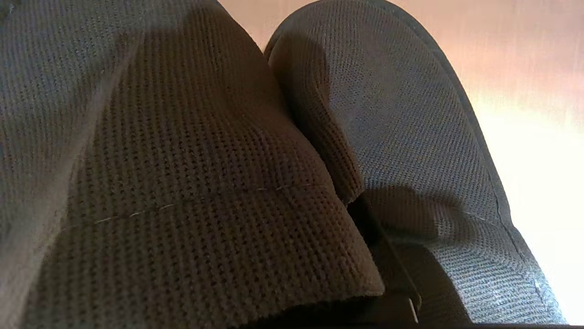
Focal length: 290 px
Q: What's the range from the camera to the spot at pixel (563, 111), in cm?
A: 30.4 cm
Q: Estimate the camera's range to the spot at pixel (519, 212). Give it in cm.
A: 31.6 cm
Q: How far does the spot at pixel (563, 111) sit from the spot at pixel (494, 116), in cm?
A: 7.1 cm
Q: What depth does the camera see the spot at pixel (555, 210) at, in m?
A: 0.315 m
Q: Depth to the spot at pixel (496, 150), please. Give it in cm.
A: 30.8 cm
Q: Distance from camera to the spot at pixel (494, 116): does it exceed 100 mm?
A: Yes
